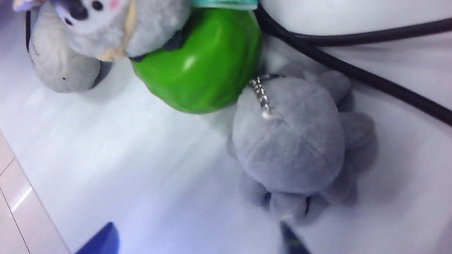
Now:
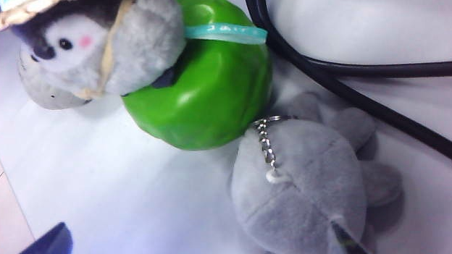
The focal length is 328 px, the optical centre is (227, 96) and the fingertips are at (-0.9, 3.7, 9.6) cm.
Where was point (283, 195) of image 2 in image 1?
[276, 130]
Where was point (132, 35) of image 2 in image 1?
out of view
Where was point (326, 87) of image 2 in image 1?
[308, 55]
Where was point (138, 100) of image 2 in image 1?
[150, 66]
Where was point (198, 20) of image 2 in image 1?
out of view
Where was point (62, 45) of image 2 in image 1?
[95, 6]
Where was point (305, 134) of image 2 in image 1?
[292, 85]
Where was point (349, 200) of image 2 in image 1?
[330, 132]
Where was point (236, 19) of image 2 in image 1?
out of view
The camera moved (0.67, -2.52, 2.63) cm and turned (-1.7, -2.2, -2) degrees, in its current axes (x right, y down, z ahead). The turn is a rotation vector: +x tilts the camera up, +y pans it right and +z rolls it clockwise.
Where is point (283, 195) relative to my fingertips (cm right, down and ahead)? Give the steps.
Same point in image 1: (276, 130)
Lens distortion: small
Without the rotation = (276, 130) rotated by (1.7, 2.2, 2) degrees = (288, 122)
Disparity in y = 122 - 195 = -73 px
Pixels from centre = 122 - 96 = 26 px
Depth = (focal length * move down - pixels from centre * move ahead) / disparity = (328 * (-2.52) - 26 * 2.63) / (-73) = (-826.56 - 68.38) / (-73) = -894.94 / (-73) = 12.3 cm
Right of the camera = (x - centre x) * depth / focal length = (283 - 227) * 12.3 / 328 = 2.1 cm
Down from the camera = (y - centre y) * depth / focal length = (195 - 96) * 12.3 / 328 = 3.7 cm
From the fingertips = (right, down, depth) - fingertips = (2.1, 3.7, 12.3) - (-0.9, 3.7, 9.6) = (3.0, 0.0, 2.7) cm
Between the fingers? no
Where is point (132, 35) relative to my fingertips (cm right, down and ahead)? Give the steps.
Same point in image 1: out of view, so can't triangulate
Depth ≈ 10.8 cm
Right of the camera = (x - centre x) * depth / focal length = (132 - 227) * 10.8 / 328 = -3.1 cm
Down from the camera = (y - centre y) * depth / focal length = (35 - 96) * 10.8 / 328 = -2.0 cm
From the fingertips = (right, down, depth) - fingertips = (-3.1, -2.0, 10.8) - (-0.9, 3.7, 9.6) = (-2.2, -5.7, 1.2) cm
Between the fingers? no
